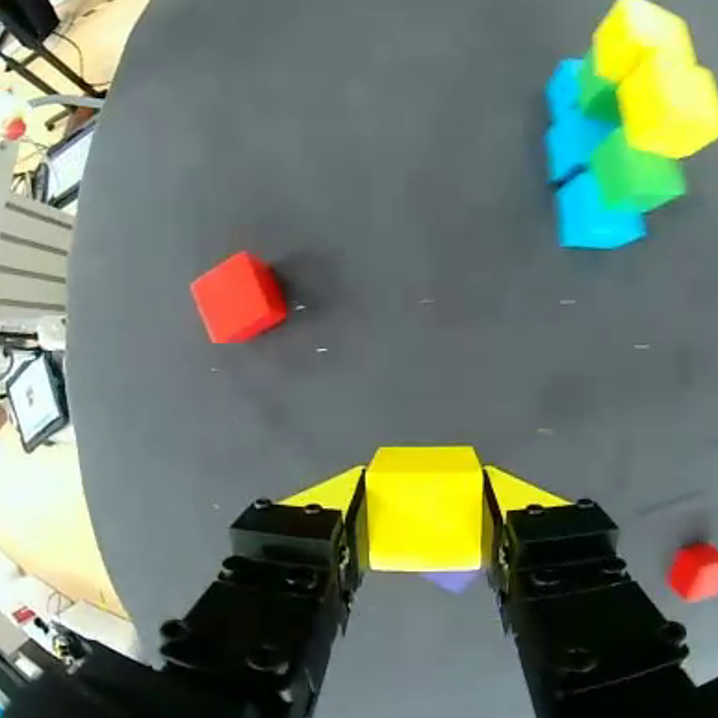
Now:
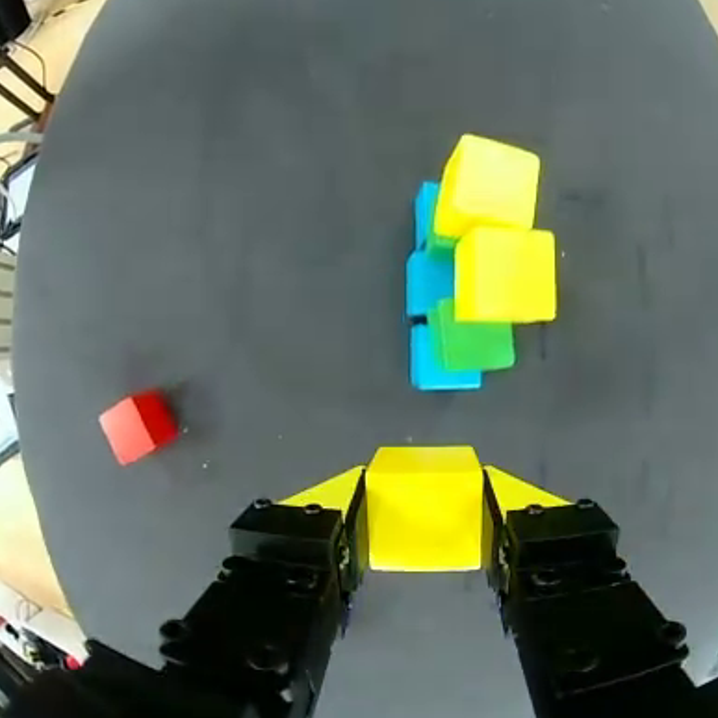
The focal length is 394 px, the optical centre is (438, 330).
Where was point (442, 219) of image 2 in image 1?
[610, 60]
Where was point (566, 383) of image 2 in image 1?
[697, 262]
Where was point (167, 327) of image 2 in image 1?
[283, 193]
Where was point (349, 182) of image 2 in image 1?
[483, 65]
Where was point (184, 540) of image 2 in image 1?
[276, 459]
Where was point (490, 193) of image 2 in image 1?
[657, 36]
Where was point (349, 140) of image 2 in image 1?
[476, 33]
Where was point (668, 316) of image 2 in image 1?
out of view
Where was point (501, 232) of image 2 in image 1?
[674, 62]
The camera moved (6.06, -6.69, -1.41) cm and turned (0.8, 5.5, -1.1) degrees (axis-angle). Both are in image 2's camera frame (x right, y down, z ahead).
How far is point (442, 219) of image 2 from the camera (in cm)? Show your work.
Match in image 1: (610, 60)
Lens distortion: too large to triangulate
Depth ≈ 13.9 cm
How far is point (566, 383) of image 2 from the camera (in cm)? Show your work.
Match in image 1: (697, 262)
Lens distortion: too large to triangulate
Depth ≈ 22.6 cm
